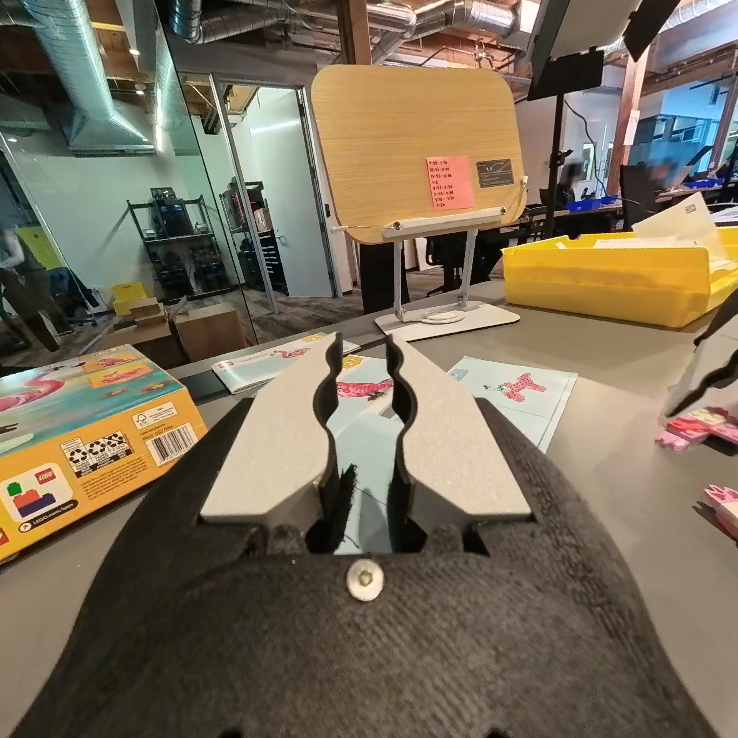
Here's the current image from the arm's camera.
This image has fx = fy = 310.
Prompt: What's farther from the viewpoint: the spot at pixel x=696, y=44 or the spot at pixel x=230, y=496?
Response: the spot at pixel x=696, y=44

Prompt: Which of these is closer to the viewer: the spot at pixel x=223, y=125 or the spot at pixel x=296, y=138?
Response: the spot at pixel x=223, y=125

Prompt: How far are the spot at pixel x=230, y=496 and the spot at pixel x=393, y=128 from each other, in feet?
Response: about 2 feet

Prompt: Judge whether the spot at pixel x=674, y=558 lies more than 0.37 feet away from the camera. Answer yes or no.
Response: yes

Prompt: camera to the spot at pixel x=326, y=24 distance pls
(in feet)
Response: about 9 feet

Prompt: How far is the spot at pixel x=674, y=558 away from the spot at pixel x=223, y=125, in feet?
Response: about 15 feet

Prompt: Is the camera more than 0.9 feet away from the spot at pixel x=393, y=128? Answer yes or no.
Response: yes

